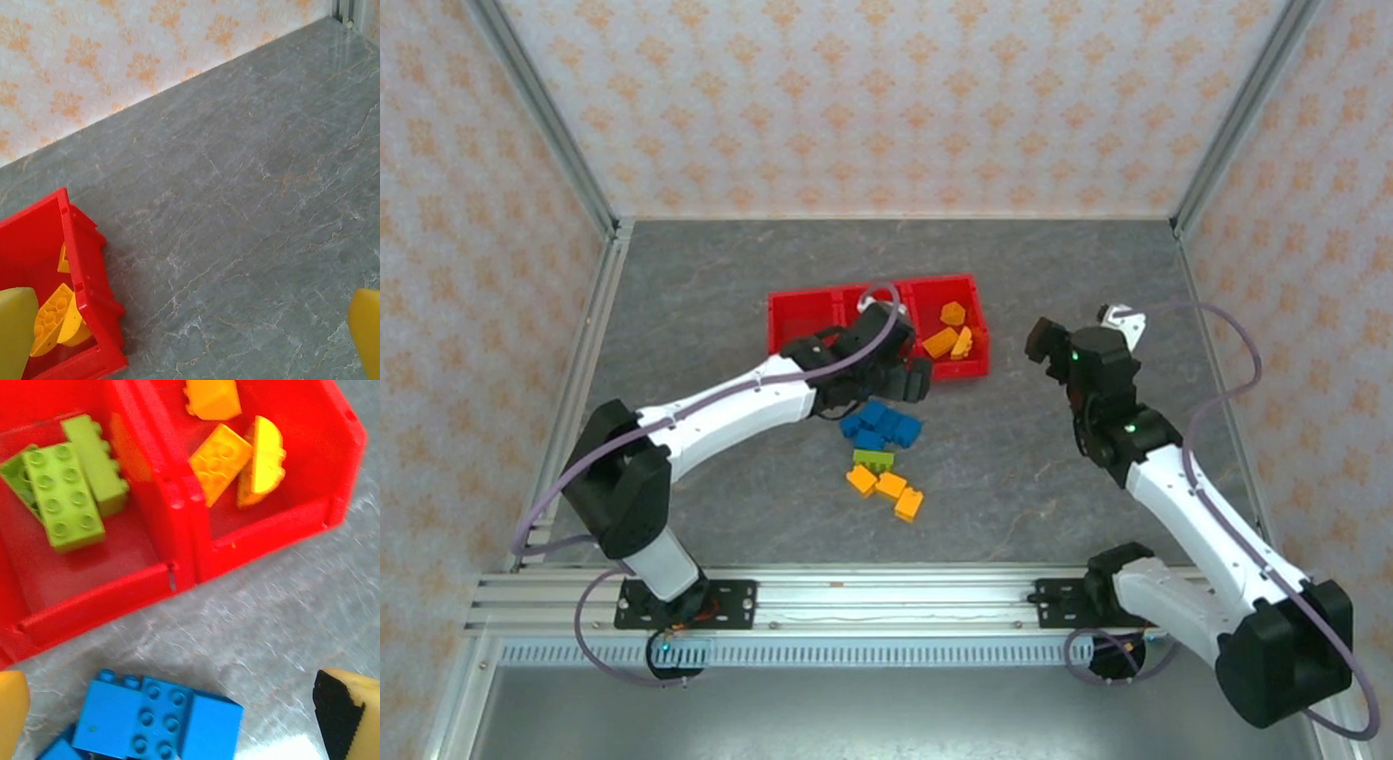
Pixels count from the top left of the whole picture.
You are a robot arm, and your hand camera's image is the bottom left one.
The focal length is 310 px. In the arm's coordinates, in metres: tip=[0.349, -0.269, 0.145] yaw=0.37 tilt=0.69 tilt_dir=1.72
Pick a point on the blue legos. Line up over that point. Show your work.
Blue legos: pixel (159, 721)
Where the gripper would land: (137, 661)
Gap right in the picture ≈ 0.012 m
Gap up in the picture ≈ -0.035 m
Picture right, in the arm's axes = (cos(yaw), sin(yaw)) = (cos(0.37), sin(0.37)) = (0.932, 0.362)
Picture up, in the arm's axes = (-sin(yaw), cos(yaw)) = (-0.362, 0.932)
Move = gap right * picture right + gap up * picture up = 0.012 * (0.932, 0.362) + (-0.035) * (-0.362, 0.932) = (0.024, -0.028) m
Goal = tip + move = (0.349, -0.269) + (0.024, -0.028) = (0.373, -0.297) m
Length of the move = sqrt(0.024^2 + (-0.028)^2) = 0.037 m
Lined up before the move (within 0.02 m)? 0.037 >= 0.02, so no
